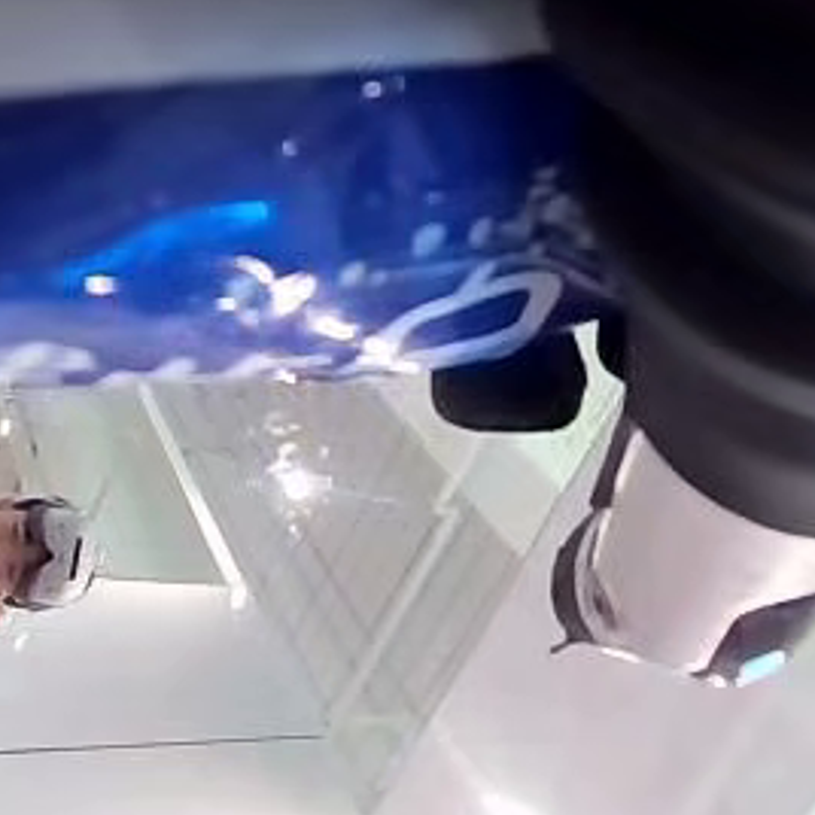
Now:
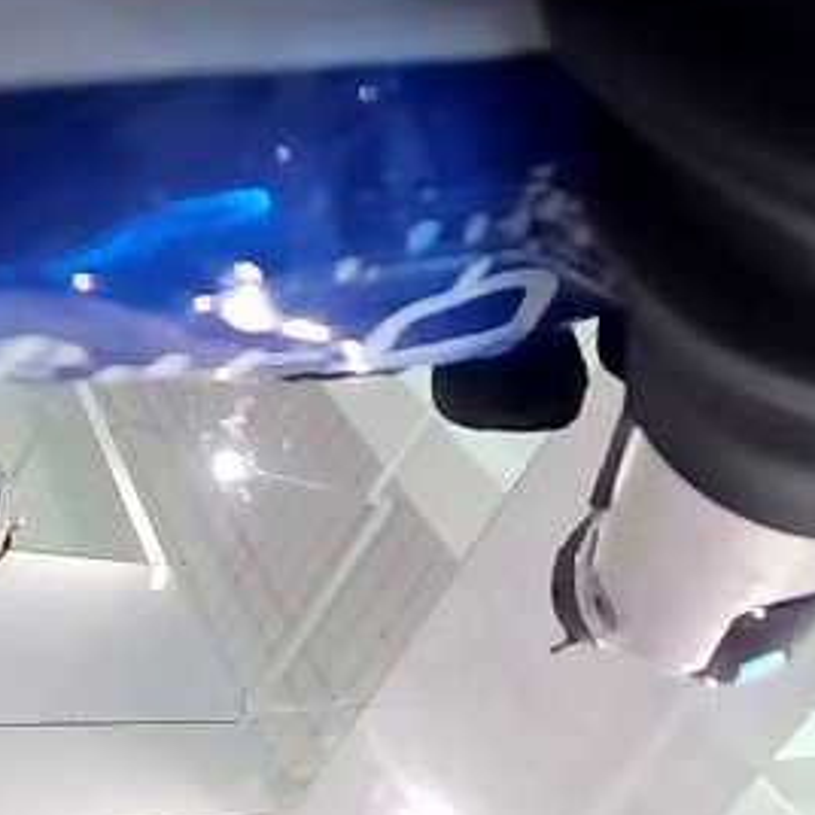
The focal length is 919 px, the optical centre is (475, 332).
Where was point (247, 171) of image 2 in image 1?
on the gripper
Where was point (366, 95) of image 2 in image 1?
on the gripper
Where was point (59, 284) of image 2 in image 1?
on the gripper
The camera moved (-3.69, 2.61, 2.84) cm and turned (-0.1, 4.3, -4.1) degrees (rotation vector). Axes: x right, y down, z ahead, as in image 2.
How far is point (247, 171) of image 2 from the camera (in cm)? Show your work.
Match in image 1: it moves with the camera, so can't triangulate
Depth ≈ 7.5 cm
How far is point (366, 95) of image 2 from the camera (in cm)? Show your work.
Match in image 1: it moves with the camera, so can't triangulate
Depth ≈ 7.3 cm
